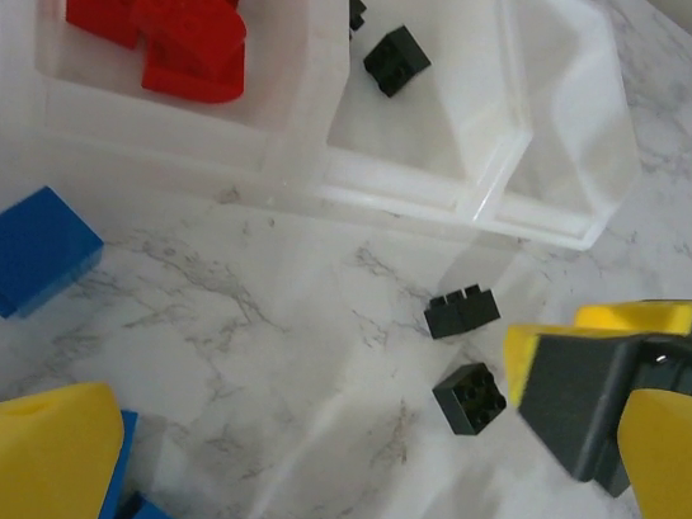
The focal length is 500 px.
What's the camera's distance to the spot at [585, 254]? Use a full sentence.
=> The z-distance from the camera to the spot at [585, 254] is 16.1 inches.
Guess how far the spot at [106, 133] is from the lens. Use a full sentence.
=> The picture puts the spot at [106, 133] at a depth of 8.3 inches.
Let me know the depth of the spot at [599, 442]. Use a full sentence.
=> The range from the camera to the spot at [599, 442] is 7.1 inches.
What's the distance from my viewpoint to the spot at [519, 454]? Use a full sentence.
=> The range from the camera to the spot at [519, 454] is 12.5 inches.
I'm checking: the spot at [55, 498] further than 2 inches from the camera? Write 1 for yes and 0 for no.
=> 1
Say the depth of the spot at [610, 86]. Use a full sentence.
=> The spot at [610, 86] appears at a camera distance of 13.9 inches.
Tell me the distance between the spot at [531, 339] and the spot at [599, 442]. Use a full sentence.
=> The distance from the spot at [531, 339] to the spot at [599, 442] is 1.8 inches.
